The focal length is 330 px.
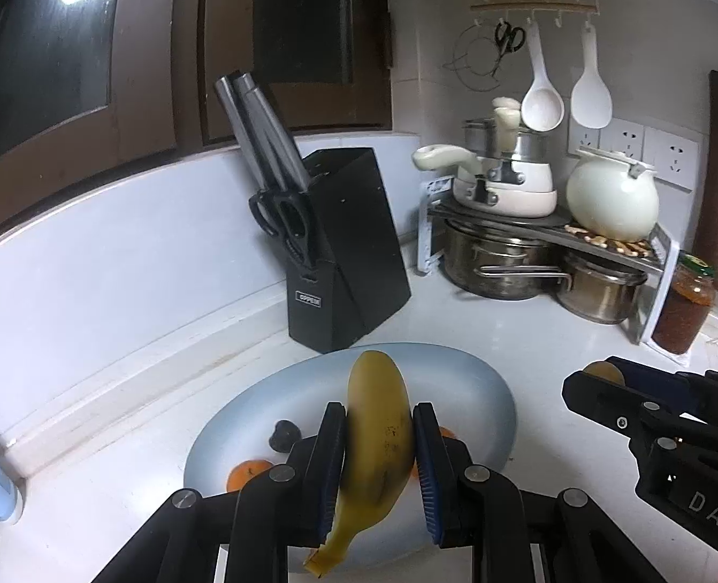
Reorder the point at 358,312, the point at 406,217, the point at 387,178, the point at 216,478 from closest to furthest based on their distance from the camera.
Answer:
the point at 216,478
the point at 358,312
the point at 387,178
the point at 406,217

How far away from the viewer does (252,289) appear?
1.360ft

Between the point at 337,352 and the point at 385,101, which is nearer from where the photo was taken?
the point at 337,352

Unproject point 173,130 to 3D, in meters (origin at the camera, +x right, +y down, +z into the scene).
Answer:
(-0.204, -0.183, 0.290)

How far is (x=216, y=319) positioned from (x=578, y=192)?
1.735 feet

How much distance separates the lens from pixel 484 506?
0.058 metres

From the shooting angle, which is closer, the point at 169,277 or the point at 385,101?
the point at 169,277

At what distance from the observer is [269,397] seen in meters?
0.311

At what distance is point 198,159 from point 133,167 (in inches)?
3.08

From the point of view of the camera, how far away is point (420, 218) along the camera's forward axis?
51.7 cm

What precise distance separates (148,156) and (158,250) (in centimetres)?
10.7

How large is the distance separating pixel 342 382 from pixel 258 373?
10.8cm

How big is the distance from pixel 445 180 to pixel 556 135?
0.247m

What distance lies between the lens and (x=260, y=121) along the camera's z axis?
243 mm

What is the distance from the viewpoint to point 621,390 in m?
0.091

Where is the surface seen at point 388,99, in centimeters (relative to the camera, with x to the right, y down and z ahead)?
(5.0, -36.9, 55.0)

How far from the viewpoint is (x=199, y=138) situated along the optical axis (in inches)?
14.05

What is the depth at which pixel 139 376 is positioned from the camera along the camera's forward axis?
31.3 centimetres

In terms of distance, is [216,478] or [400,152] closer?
[216,478]

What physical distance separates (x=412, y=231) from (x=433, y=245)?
0.232ft

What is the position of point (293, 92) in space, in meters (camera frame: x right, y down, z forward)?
(-0.101, -0.303, 0.425)

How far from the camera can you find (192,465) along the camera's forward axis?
0.741ft

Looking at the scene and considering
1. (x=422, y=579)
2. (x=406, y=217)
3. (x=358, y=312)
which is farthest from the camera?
(x=406, y=217)
